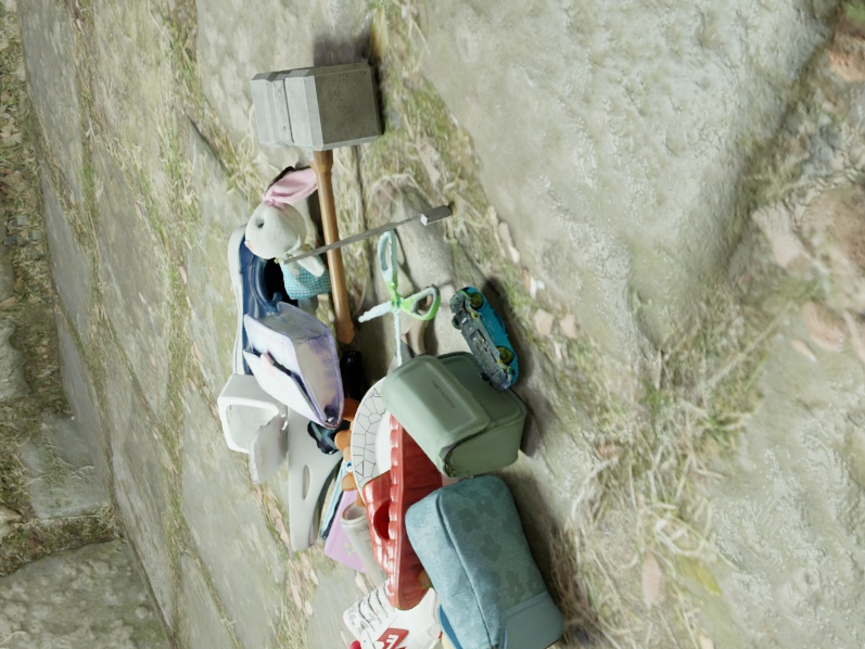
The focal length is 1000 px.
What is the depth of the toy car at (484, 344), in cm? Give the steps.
Opposite edges: (457, 290), (514, 385)
Real size across the view: about 10.6 cm
Size in the image = sqrt((514 - 457)^2 + (385 - 290)^2) = 111 px
Distance from the camera = focal length * real size / size in the image = 1000 * 10.6 / 111 = 95.5 cm
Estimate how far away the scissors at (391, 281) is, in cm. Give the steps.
Opposite edges: (392, 230), (397, 366)
Real size across the view: about 14.9 cm
Size in the image = sqrt((397 - 392)^2 + (366 - 230)^2) = 136 px
Distance from the camera = focal length * real size / size in the image = 1000 * 14.9 / 136 = 109.6 cm
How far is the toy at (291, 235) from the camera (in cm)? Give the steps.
Opposite edges: (282, 171), (299, 304)
Real size across the view: about 17.0 cm
Size in the image = sqrt((299 - 282)^2 + (304 - 171)^2) = 134 px
Distance from the camera = focal length * real size / size in the image = 1000 * 17.0 / 134 = 126.9 cm
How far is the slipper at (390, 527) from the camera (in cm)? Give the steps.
Opposite edges: (411, 438), (391, 603)
Real size across the view: about 17.7 cm
Size in the image = sqrt((411 - 391)^2 + (603 - 438)^2) = 166 px
Distance from the camera = focal length * real size / size in the image = 1000 * 17.7 / 166 = 106.6 cm
